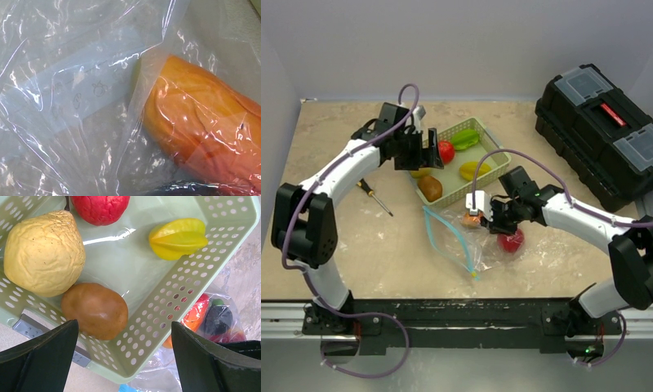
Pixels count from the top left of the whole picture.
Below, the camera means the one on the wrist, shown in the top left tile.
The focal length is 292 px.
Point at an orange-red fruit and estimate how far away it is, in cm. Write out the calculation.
Position in the image: (221, 141)
Edge pixels: (200, 176), (247, 97)
Size in the image = sqrt((247 - 200)**2 + (176 - 97)**2) = 92 px
True size ~ 4.9 cm
Depth = focal length * true size / size in the image = 292 * 4.9 / 92 = 15.6 cm
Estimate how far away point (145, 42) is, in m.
0.184
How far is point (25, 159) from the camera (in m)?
0.188
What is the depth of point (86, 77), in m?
0.184
